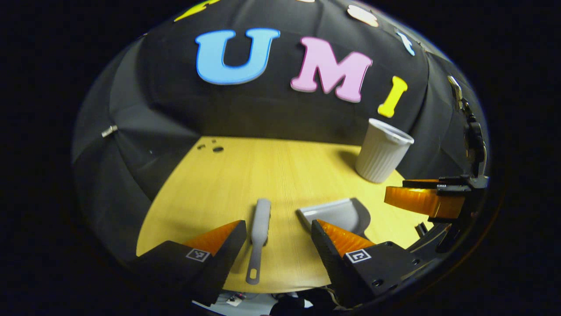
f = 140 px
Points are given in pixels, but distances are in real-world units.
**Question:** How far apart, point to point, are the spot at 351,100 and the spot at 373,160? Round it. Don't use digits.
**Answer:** Thirty-five centimetres

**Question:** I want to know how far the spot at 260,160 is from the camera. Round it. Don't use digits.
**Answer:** Sixty centimetres

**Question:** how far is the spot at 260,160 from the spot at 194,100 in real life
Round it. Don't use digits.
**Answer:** Forty-five centimetres

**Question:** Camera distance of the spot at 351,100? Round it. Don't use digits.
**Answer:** Fifty-seven centimetres

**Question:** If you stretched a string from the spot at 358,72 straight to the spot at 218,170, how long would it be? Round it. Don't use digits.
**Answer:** Seventy-nine centimetres

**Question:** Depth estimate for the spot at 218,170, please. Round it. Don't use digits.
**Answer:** Fifty-one centimetres

